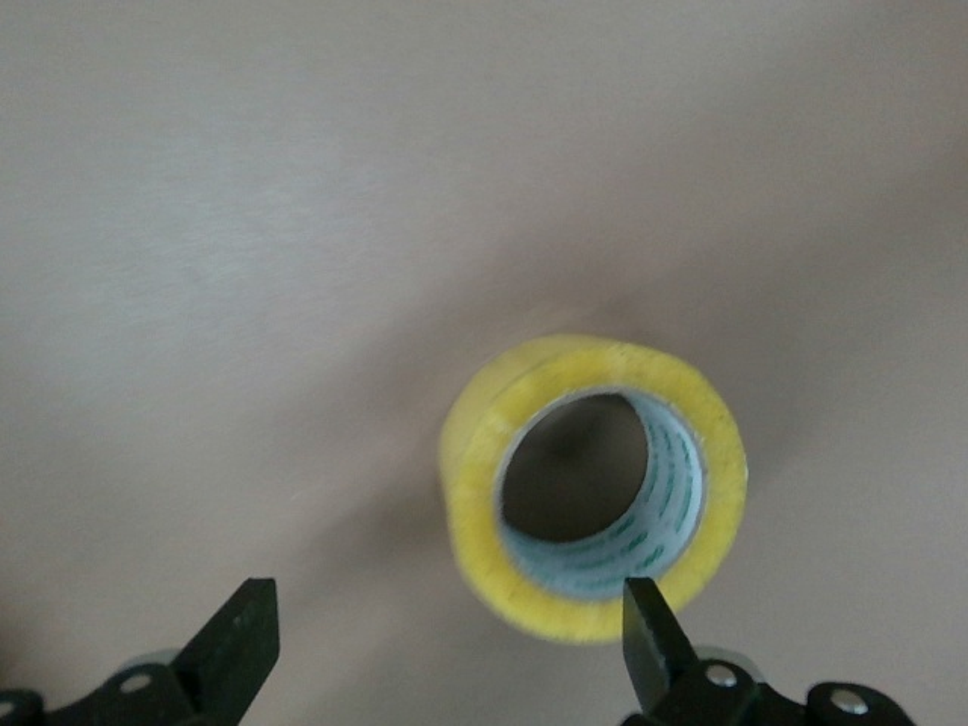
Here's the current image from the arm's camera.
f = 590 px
For the fingers to line up with the packing tape roll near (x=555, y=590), the hand should shift 0.03 metres to the right.
